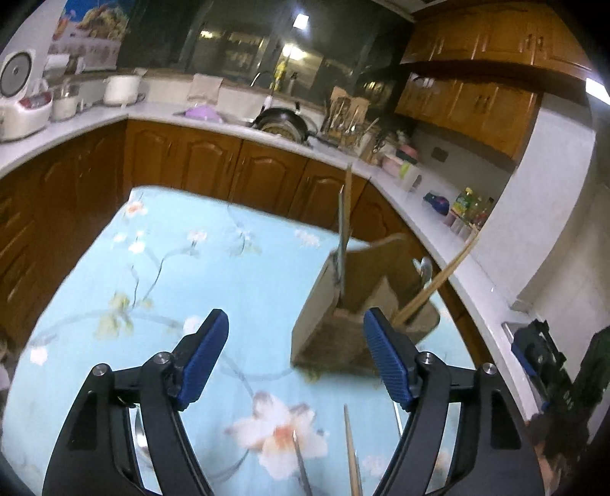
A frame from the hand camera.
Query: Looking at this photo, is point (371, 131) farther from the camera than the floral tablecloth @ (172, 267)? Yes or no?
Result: yes
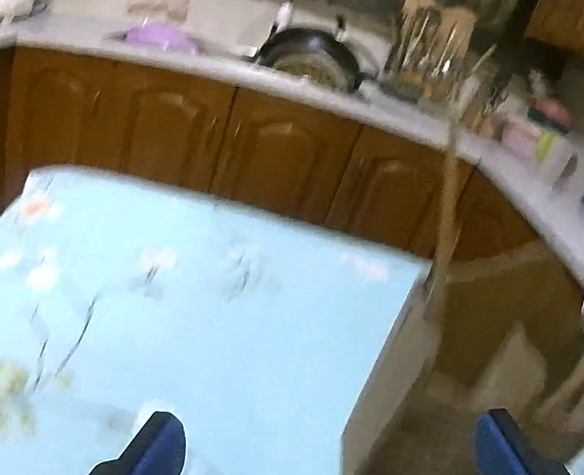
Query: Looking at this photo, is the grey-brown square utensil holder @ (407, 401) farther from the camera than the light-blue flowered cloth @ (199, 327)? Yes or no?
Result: no
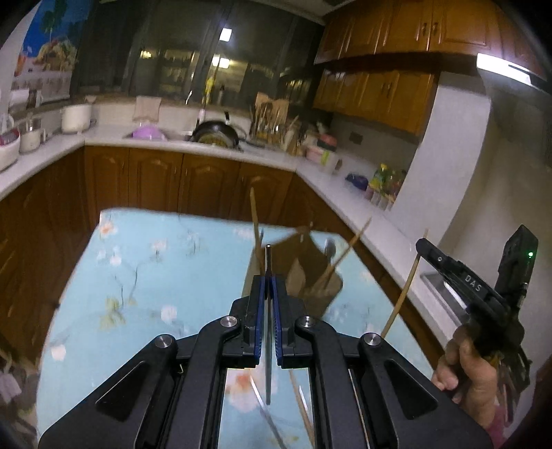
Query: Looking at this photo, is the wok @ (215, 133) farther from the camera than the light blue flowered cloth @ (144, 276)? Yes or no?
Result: yes
